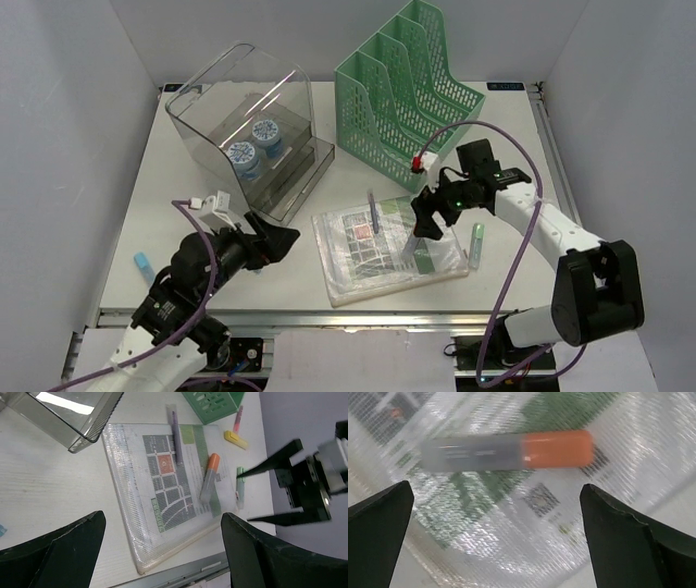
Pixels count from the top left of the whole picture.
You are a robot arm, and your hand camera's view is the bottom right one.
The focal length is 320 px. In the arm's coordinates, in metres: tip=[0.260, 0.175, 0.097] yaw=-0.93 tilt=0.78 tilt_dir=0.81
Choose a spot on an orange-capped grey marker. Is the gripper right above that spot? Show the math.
Orange-capped grey marker: at (509, 452)
Going straight down, the gripper lands at: (517, 466)
Gap right in the picture ≈ -0.007 m
Gap up in the picture ≈ 0.009 m
Picture right, in the arm's axes = (cos(yaw), sin(yaw)) = (cos(-0.93), sin(-0.93)) = (0.598, -0.802)
Picture up, in the arm's axes = (-sin(yaw), cos(yaw)) = (0.802, 0.598)
Move = gap right * picture right + gap up * picture up = -0.007 * (0.598, -0.802) + 0.009 * (0.802, 0.598) = (0.003, 0.011) m
Target = tip + move = (0.260, 0.175) + (0.003, 0.011) = (0.263, 0.186) m
Distance to move = sqrt(0.003^2 + 0.011^2) = 0.011 m
Lined up (within 0.02 m)? 0.011 < 0.02, so yes
